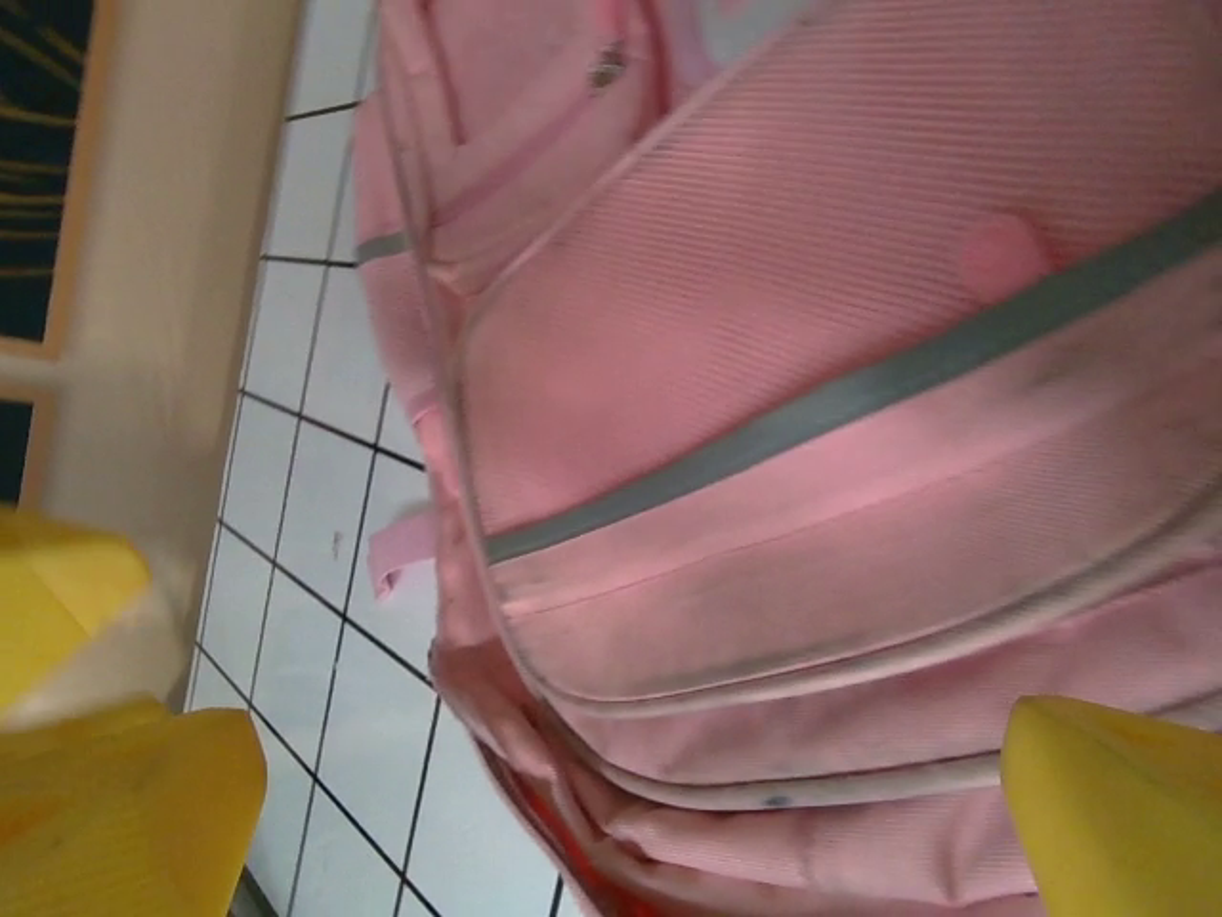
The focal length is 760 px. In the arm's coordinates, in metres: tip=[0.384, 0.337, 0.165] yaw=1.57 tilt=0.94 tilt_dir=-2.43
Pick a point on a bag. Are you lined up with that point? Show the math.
Bag: pixel (823, 440)
Spot straight below the gripper: (881, 692)
Offset right in the picture ≈ -0.006 m
Offset up in the picture ≈ 0.051 m
Picture right, in the arm's axes = (cos(yaw), sin(yaw)) = (cos(1.57), sin(1.57)) = (0.001, 1.000)
Picture up, in the arm's axes = (-sin(yaw), cos(yaw)) = (-1.000, 0.001)
Move = offset right × picture right + offset up × picture up = -0.006 × (0.001, 1.000) + 0.051 × (-1.000, 0.001) = (-0.051, -0.006) m
New position = tip + move = (0.384, 0.337) + (-0.051, -0.006) = (0.333, 0.331) m
Distance to move = √((-0.051)² + (-0.006)²) = 0.051 m
Lined up (within 0.02 m)? 0.051 ≥ 0.02, so no
